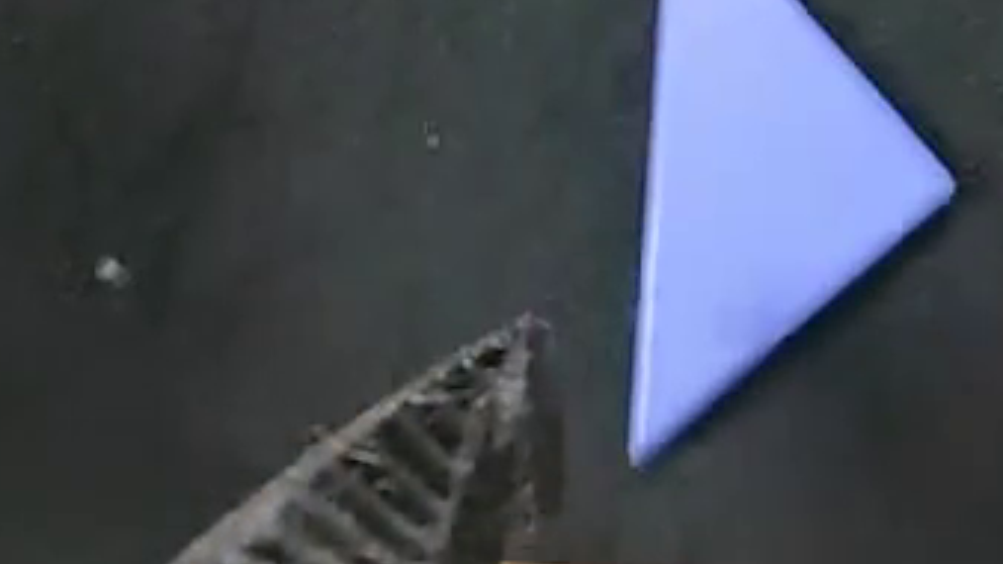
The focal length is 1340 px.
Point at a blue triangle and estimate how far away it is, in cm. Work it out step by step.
Pixel: (755, 173)
Edge pixels: (647, 166), (952, 187)
Size in the image = √((952 − 647)² + (187 − 166)²) = 306 px
Physical size ≈ 3.7 cm
Depth = focal length × physical size ÷ size in the image = 1340 × 3.7 ÷ 306 = 16.2 cm
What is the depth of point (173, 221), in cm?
16.8
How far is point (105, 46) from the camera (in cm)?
16.9
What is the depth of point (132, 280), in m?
0.168
